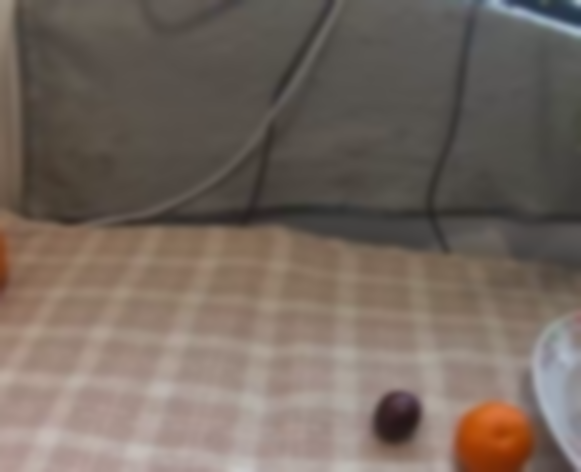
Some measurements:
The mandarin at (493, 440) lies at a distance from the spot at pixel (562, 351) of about 9cm.
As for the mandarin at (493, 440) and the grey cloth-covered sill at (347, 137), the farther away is the grey cloth-covered sill.
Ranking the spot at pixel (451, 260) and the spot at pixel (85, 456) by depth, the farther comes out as the spot at pixel (451, 260).
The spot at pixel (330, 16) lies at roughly 32cm from the camera.
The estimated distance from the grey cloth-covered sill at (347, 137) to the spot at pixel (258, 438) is 23cm.
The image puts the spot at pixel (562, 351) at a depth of 24cm.
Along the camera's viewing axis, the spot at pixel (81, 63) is 34cm out.
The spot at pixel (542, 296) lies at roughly 33cm from the camera.
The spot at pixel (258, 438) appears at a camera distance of 22cm.
